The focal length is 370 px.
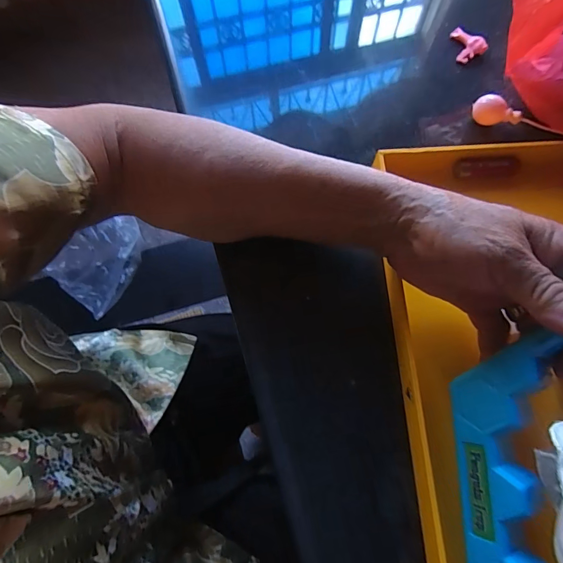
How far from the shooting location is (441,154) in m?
0.28

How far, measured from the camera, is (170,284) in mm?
1072

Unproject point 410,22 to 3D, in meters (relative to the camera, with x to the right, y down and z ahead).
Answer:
(0.706, -1.422, 2.020)

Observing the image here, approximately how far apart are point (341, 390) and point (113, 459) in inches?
6.33

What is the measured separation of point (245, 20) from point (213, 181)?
89.31 inches

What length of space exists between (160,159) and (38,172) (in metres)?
0.07

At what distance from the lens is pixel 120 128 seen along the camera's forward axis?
242 millimetres

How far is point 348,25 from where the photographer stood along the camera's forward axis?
2131mm

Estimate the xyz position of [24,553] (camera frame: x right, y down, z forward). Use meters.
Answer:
(-0.125, 0.132, 0.179)

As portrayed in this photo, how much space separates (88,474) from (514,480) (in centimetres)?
23.9

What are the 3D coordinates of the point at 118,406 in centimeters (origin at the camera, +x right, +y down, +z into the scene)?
(-12.0, 9.2, 27.0)

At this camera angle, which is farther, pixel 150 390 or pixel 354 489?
pixel 150 390

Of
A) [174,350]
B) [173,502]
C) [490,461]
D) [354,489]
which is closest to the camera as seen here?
[490,461]

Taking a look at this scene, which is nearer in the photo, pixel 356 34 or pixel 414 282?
pixel 414 282

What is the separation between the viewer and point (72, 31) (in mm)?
1369

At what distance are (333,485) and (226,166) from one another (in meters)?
0.21

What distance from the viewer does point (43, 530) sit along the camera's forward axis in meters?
0.19

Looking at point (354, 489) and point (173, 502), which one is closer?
point (354, 489)

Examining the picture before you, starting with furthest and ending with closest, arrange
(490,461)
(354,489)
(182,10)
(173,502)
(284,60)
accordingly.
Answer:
(284,60)
(182,10)
(173,502)
(354,489)
(490,461)

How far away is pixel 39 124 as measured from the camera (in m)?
0.22

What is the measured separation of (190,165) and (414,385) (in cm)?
20.0

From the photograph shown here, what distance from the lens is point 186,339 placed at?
1.546 ft

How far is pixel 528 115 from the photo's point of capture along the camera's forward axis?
29.5cm
